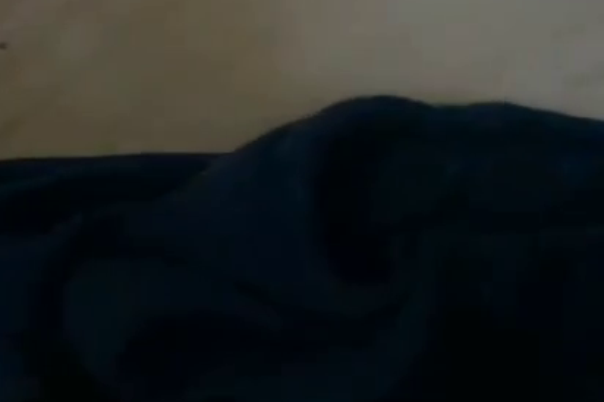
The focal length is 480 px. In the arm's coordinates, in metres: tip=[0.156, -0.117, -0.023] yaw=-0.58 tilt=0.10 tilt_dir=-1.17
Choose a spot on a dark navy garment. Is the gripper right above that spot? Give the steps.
Dark navy garment: pixel (362, 313)
Going straight down, the gripper lands at: (282, 327)
Error right in the picture ≈ 0.011 m
Error up in the picture ≈ 0.016 m
Picture right, in the arm's axes = (cos(yaw), sin(yaw)) = (cos(-0.58), sin(-0.58)) = (0.836, -0.548)
Picture up, in the arm's axes = (-sin(yaw), cos(yaw)) = (0.548, 0.836)
Move = error right · picture right + error up · picture up = 0.011 · (0.836, -0.548) + 0.016 · (0.548, 0.836) = (0.018, 0.007) m
Target = tip + move = (0.156, -0.117) + (0.018, 0.007) = (0.174, -0.110) m
Distance to move = √(0.018² + 0.007²) = 0.019 m
Lined up (within 0.02 m)? 0.019 < 0.02, so yes
